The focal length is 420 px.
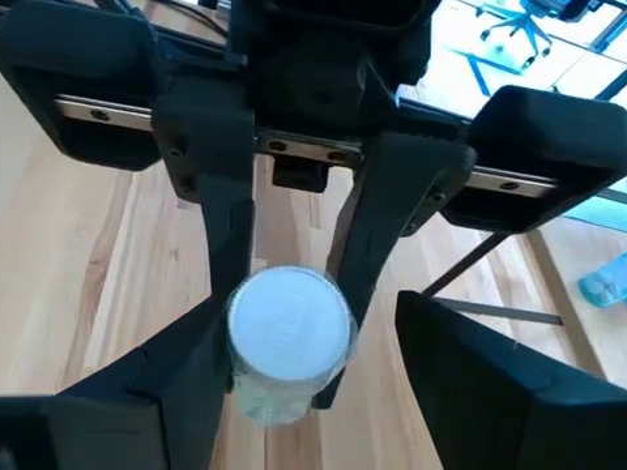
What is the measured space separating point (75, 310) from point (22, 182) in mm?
129

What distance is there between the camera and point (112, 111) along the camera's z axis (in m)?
0.117

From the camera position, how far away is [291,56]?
118mm

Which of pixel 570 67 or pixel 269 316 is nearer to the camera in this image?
pixel 269 316

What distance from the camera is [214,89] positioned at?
119mm

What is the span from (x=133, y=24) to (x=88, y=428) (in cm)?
10.4

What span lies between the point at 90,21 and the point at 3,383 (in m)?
0.256

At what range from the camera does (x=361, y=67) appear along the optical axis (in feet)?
0.402

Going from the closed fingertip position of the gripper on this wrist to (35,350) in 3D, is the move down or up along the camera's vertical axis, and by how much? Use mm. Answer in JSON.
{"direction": "down", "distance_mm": 60}

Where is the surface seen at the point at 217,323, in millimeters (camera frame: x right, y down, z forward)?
(-20, 18, 86)

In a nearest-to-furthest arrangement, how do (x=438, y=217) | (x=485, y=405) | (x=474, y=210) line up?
(x=485, y=405)
(x=474, y=210)
(x=438, y=217)

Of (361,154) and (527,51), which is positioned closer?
(361,154)

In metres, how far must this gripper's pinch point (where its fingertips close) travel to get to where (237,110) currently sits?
0.058

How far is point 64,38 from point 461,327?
11.5 cm

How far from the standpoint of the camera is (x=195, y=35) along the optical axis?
1.761 feet

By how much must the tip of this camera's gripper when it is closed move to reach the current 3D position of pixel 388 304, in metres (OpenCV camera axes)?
(0.069, 0.049, 0.304)

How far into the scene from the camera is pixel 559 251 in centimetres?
30.8

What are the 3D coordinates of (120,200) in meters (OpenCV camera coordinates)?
(-0.172, -0.031, 0.365)

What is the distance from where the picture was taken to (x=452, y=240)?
19.86 inches

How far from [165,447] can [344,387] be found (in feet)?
1.012

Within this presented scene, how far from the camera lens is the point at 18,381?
0.259 meters

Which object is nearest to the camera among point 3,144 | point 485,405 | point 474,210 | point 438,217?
point 485,405

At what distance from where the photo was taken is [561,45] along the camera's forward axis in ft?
11.260

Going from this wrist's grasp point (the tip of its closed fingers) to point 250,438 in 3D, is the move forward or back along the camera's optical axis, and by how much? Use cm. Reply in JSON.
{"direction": "forward", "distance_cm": 18.8}

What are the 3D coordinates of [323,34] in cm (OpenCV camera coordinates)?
(0.3, -5.6, 11.8)

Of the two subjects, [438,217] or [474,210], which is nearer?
[474,210]

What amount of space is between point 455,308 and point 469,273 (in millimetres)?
57
